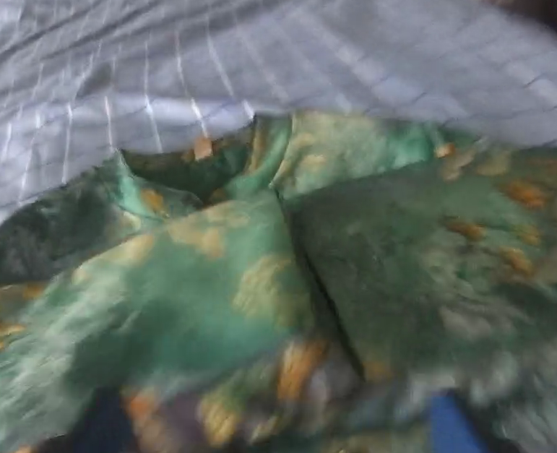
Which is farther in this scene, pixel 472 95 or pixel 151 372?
pixel 472 95

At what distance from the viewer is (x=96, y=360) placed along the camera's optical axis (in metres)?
0.200

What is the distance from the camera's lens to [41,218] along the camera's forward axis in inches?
12.58

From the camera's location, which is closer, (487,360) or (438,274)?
(487,360)

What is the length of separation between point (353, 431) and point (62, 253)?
23.8 centimetres

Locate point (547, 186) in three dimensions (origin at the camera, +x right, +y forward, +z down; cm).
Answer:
(18.5, 26.7, -3.3)

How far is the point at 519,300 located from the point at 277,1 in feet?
2.471

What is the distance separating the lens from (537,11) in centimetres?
148.7

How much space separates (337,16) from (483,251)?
568mm

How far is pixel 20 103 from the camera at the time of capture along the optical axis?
0.588 meters

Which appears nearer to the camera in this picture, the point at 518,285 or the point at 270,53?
the point at 518,285

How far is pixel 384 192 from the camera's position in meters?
0.278

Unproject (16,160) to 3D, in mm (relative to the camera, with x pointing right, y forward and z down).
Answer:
(-307, 457, -85)

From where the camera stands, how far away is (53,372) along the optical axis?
0.645 ft

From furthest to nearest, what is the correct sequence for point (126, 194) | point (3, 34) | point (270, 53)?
point (3, 34) → point (270, 53) → point (126, 194)

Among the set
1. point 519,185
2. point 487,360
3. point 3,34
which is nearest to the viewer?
point 487,360

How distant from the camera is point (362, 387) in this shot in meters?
0.193

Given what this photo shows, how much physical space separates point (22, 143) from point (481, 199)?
50.8cm

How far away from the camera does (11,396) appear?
18.8 centimetres

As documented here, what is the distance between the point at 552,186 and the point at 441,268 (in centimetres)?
12.2

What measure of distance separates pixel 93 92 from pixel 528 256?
549mm

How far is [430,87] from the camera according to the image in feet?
1.523

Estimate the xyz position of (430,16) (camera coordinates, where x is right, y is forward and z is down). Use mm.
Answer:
(249, 658, -358)
